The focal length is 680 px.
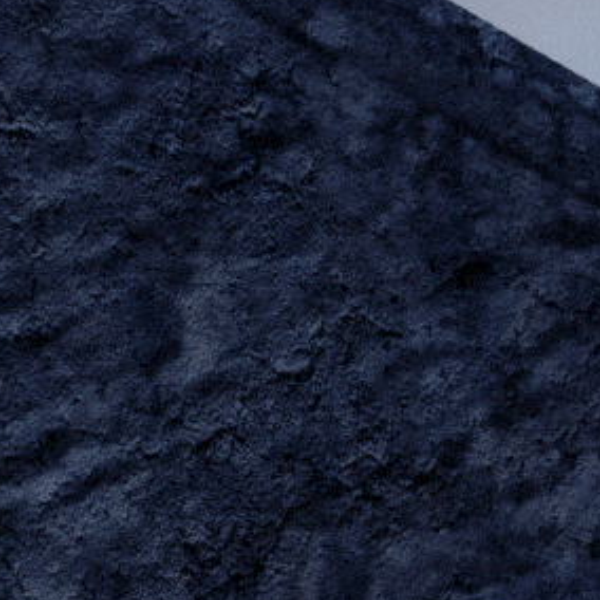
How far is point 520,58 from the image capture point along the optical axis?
1.55m

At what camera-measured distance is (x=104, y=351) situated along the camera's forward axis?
4.79ft

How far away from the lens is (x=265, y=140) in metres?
1.45

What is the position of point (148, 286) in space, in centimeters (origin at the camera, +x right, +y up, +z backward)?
(-31, 4, -146)

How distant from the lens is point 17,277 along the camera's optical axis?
1.44 m

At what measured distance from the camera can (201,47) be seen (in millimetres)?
1425

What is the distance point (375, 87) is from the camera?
4.77ft

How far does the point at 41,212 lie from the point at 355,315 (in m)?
0.68

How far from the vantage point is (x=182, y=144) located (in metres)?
1.44

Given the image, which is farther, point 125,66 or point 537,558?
point 537,558

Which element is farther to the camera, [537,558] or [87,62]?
[537,558]

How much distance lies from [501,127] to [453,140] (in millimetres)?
121

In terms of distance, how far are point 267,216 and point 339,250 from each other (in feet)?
0.56

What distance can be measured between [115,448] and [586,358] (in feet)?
3.39

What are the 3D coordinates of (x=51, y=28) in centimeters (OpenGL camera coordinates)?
(-52, 58, -141)

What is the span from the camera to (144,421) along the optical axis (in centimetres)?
148

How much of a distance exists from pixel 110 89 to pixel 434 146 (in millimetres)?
710

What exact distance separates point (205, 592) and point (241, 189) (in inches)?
32.4

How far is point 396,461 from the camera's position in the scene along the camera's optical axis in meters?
1.52

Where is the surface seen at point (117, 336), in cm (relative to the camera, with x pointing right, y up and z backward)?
(-37, -6, -146)
